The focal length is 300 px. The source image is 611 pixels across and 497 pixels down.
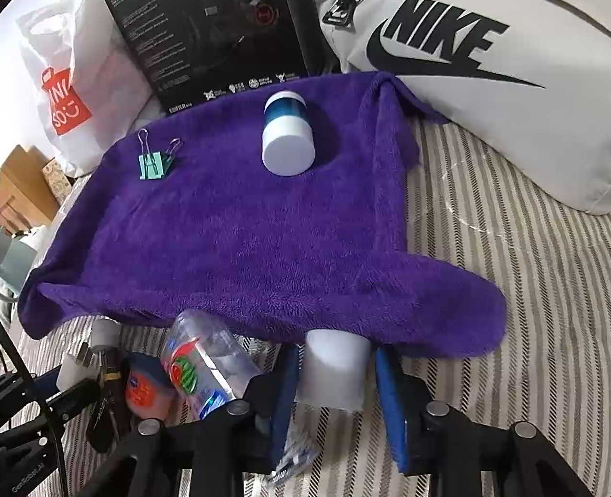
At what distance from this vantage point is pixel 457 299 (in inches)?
4.03

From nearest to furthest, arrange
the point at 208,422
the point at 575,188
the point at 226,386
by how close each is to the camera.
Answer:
the point at 208,422 → the point at 226,386 → the point at 575,188

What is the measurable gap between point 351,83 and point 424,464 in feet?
0.82

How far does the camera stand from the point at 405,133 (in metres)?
0.17

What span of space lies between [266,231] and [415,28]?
175 millimetres

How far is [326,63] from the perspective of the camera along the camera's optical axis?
0.30 metres

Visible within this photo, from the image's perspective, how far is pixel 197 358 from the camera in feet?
0.35

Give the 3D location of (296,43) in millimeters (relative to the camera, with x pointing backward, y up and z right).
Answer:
(-258, 216, -16)

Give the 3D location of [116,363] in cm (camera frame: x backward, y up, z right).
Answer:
(-14.1, -6.4, -11.5)

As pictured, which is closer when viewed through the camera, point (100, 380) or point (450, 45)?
point (450, 45)

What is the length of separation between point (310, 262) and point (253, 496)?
0.13 meters

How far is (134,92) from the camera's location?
1.027 ft

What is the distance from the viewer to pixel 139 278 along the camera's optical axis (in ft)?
0.66

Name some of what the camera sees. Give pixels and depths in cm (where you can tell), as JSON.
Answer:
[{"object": "white cylinder", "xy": [335, 368], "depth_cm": 10.0}, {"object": "clear bottle", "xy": [205, 358]}, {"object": "towel", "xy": [243, 238], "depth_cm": 18.8}]

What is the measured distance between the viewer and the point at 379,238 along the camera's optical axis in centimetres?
12.6

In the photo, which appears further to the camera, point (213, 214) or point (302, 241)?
point (213, 214)

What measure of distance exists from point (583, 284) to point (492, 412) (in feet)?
0.30

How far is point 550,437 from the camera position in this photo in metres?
0.08
